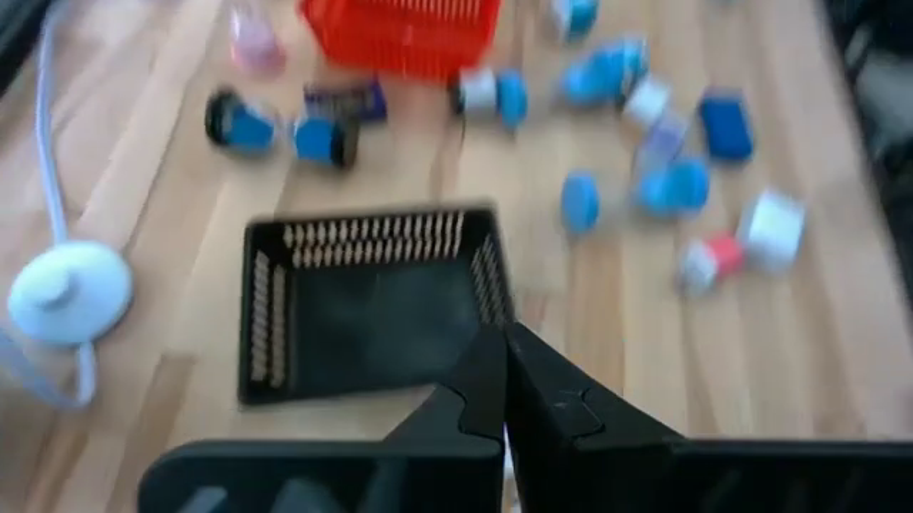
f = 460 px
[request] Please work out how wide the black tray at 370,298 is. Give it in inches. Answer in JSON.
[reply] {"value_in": 6.1}
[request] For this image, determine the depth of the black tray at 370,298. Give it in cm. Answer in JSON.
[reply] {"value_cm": 32.0}
